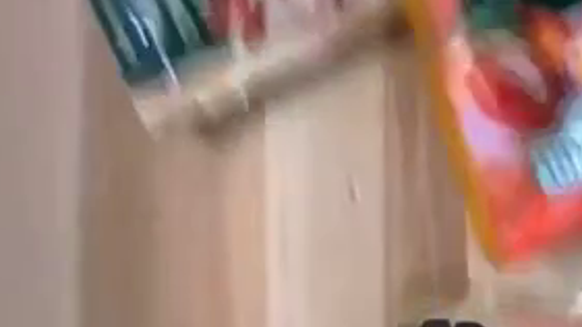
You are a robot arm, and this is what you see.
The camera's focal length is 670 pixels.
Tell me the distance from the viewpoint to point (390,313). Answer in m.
0.139 m

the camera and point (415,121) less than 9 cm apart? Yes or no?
no

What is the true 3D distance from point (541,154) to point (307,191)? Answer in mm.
51 mm

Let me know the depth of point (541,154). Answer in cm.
13.6 cm

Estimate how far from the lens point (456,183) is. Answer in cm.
14.2 cm

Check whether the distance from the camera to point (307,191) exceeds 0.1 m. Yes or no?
yes

